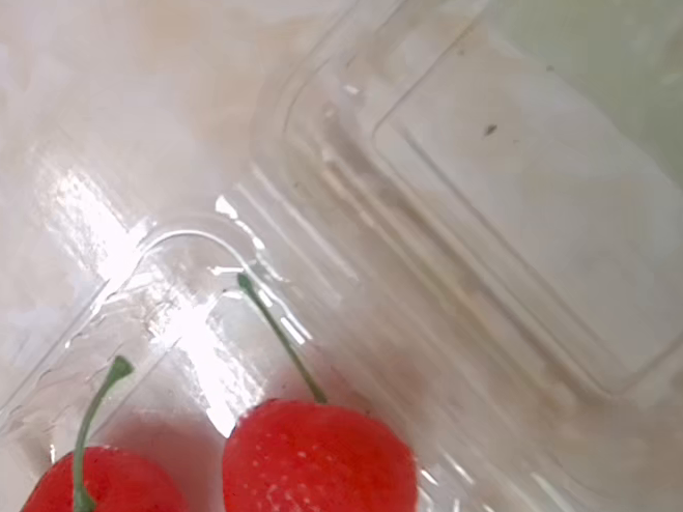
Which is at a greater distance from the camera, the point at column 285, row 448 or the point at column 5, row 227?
The point at column 5, row 227.
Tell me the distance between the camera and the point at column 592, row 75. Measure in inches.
5.8in.
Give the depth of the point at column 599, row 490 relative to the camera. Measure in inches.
6.0in.
